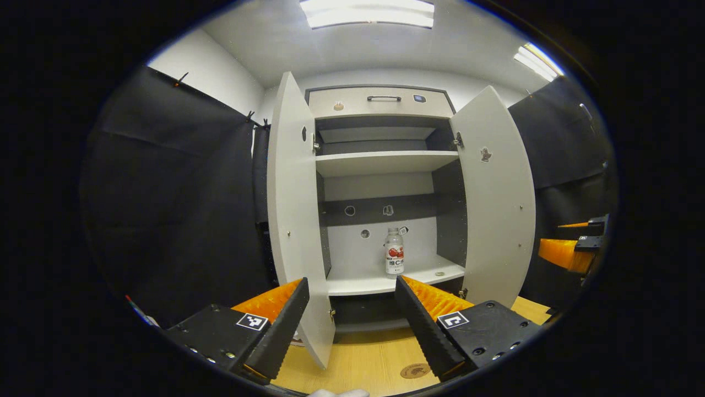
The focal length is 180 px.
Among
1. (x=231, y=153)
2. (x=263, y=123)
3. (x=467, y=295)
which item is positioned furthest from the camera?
(x=263, y=123)

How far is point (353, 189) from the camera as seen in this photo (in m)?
0.726

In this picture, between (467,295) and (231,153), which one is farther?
(231,153)

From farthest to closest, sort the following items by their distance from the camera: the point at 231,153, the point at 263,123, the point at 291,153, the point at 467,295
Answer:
the point at 263,123, the point at 231,153, the point at 467,295, the point at 291,153

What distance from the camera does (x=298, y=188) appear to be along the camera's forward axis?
0.308m

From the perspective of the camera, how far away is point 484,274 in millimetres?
351

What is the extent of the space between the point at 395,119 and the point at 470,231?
1.539 ft

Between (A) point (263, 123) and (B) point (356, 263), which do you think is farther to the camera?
(A) point (263, 123)

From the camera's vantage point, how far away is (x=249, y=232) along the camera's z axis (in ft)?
2.924

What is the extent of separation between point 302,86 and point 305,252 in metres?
1.909

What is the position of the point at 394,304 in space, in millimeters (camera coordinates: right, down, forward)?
(176, 486, 597)

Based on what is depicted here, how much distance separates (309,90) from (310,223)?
49.8 cm

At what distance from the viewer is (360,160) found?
1.685 feet

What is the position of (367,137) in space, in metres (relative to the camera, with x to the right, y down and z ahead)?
(0.061, -0.293, 0.667)

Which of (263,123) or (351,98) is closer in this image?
(351,98)

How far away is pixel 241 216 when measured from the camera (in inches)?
33.25

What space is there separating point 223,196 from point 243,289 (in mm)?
583

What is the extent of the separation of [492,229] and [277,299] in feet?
1.593

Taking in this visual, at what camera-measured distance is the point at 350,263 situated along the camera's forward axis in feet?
2.340

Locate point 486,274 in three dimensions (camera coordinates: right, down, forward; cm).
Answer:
(37.4, 23.2, 34.4)

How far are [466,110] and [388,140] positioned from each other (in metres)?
0.395

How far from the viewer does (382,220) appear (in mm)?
721

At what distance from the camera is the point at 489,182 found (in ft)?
1.146
